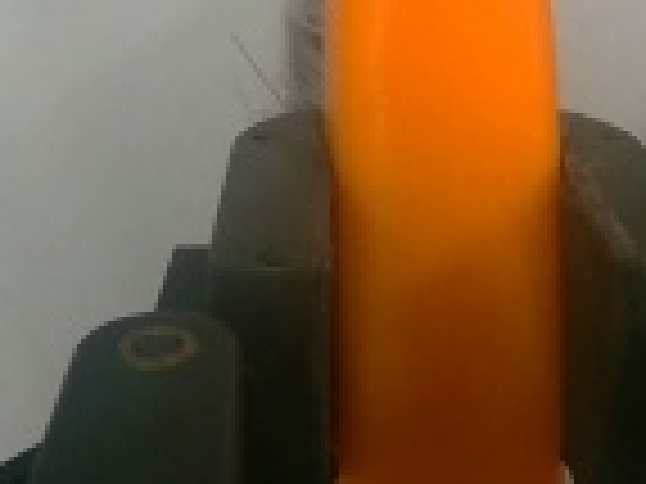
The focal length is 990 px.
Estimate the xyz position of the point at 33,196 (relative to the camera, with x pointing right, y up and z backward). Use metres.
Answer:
(-0.050, 0.008, -0.174)

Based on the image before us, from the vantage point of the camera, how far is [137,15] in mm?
172

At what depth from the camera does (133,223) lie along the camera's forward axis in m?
0.17

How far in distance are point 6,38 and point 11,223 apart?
3.3 centimetres

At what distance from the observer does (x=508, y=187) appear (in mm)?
81

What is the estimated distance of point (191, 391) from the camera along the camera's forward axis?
68 mm

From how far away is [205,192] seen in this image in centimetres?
16.8

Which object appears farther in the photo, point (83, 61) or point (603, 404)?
point (83, 61)

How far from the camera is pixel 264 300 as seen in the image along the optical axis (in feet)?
0.25

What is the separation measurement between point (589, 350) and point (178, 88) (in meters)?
0.11

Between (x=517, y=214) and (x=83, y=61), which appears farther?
(x=83, y=61)

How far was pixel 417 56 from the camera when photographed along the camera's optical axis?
76 mm

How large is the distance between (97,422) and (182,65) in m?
0.11

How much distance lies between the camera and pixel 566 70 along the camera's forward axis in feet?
0.52

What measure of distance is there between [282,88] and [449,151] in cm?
9.2

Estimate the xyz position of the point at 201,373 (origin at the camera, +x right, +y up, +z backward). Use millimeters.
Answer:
(-9, -9, -70)

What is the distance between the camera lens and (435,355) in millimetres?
84

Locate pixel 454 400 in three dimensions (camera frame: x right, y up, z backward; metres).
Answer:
(0.011, -0.014, -0.085)

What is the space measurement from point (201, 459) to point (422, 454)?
30 mm
